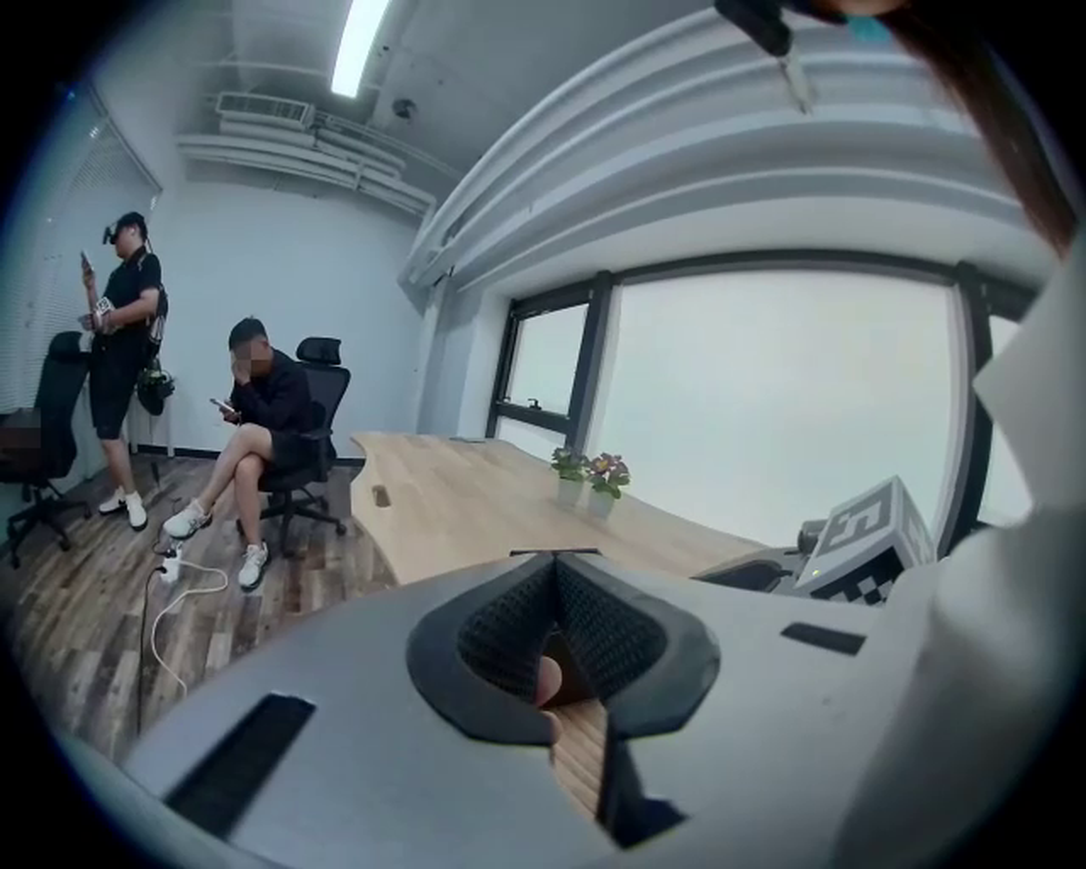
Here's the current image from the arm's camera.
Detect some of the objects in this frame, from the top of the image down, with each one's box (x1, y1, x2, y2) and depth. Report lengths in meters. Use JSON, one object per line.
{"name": "potted flower plant", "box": [551, 448, 589, 507], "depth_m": 0.624}
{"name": "potted flower plant", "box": [589, 453, 631, 519], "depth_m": 0.583}

